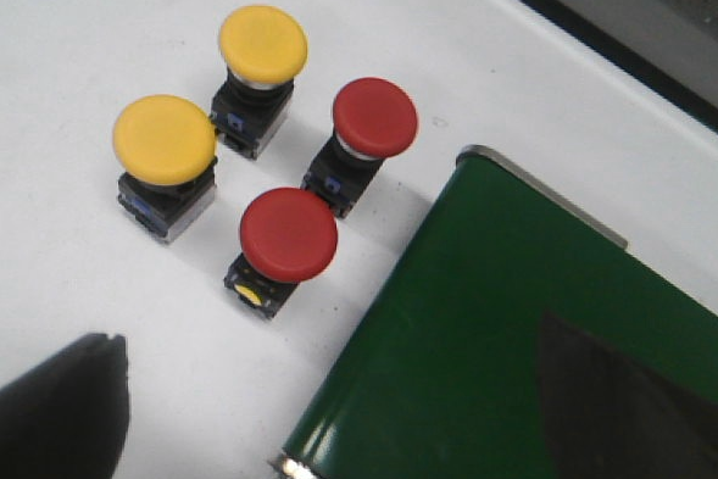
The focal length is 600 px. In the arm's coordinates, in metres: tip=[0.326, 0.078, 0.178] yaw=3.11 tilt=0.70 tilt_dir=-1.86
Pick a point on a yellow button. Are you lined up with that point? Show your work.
Yellow button: pixel (163, 134)
Spot straight below the gripper: (238, 419)
Error right in the image ≈ -0.043 m
Error up in the image ≈ 0.105 m
Image right, in the arm's axes = (cos(yaw), sin(yaw)) = (cos(3.11), sin(3.11)) = (-1.000, 0.032)
Image up, in the arm's axes = (-sin(yaw), cos(yaw)) = (-0.032, -1.000)
Move = error right × image right + error up × image up = -0.043 × (-1.000, 0.032) + 0.105 × (-0.032, -1.000) = (0.040, -0.106) m
Target = tip + move = (0.326, 0.078) + (0.040, -0.106) = (0.366, -0.028) m
Length of the move = √(0.040² + (-0.106)²) = 0.113 m
Lined up (within 0.02 m)? 0.113 ≥ 0.02, so no
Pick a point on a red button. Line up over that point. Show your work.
Red button: pixel (288, 234)
Spot straight below the gripper: (238, 419)
Error right in the image ≈ 0.007 m
Error up in the image ≈ 0.067 m
Image right, in the arm's axes = (cos(yaw), sin(yaw)) = (cos(3.11), sin(3.11)) = (-1.000, 0.032)
Image up, in the arm's axes = (-sin(yaw), cos(yaw)) = (-0.032, -1.000)
Move = error right × image right + error up × image up = 0.007 × (-1.000, 0.032) + 0.067 × (-0.032, -1.000) = (-0.009, -0.067) m
Target = tip + move = (0.326, 0.078) + (-0.009, -0.067) = (0.317, 0.011) m
Length of the move = √((-0.009)² + (-0.067)²) = 0.068 m
Already lined up (within 0.02 m)? 0.068 ≥ 0.02, so no
